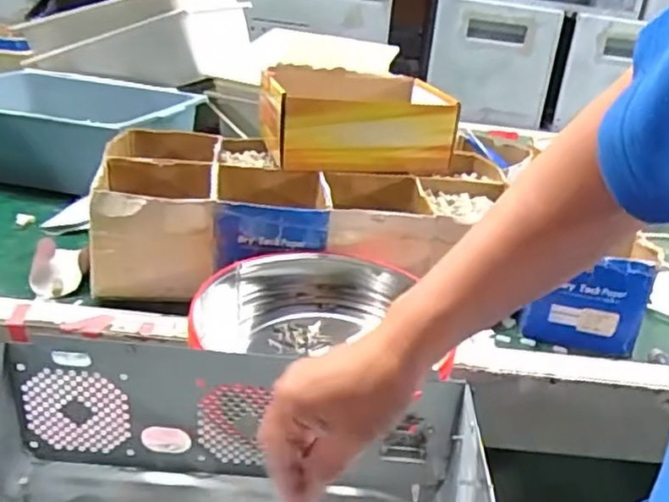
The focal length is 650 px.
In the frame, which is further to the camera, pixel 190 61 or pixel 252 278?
pixel 190 61

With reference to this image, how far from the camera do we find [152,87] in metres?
1.21

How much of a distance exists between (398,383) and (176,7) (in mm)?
969

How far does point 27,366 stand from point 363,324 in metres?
0.33

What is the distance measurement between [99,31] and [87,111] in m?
0.15

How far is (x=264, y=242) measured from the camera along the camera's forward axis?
0.71 m

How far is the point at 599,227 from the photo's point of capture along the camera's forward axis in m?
0.34

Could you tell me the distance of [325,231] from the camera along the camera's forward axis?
719 millimetres

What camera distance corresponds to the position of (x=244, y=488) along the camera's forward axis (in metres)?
0.50

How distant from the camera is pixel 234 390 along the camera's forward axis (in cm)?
47.7

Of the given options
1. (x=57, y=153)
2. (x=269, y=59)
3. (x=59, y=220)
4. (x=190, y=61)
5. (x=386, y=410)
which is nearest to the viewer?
(x=386, y=410)

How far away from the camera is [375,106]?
780 millimetres

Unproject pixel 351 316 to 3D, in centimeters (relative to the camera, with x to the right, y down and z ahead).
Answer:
(1.9, 7.1, 71.2)

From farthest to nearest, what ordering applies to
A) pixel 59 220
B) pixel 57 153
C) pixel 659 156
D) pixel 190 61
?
1. pixel 190 61
2. pixel 57 153
3. pixel 59 220
4. pixel 659 156

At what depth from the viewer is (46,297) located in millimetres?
723

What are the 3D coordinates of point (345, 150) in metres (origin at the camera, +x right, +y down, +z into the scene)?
(0.015, -0.125, 0.818)

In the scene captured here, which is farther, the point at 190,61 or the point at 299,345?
the point at 190,61

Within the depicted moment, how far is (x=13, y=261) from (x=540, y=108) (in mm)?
1266

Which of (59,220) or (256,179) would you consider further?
(59,220)

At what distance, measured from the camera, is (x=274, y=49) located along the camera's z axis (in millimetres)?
1379

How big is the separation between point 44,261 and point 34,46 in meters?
0.66

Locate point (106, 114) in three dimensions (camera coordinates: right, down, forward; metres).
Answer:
(-0.385, -0.231, 1.159)

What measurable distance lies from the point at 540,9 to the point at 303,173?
3.469ft
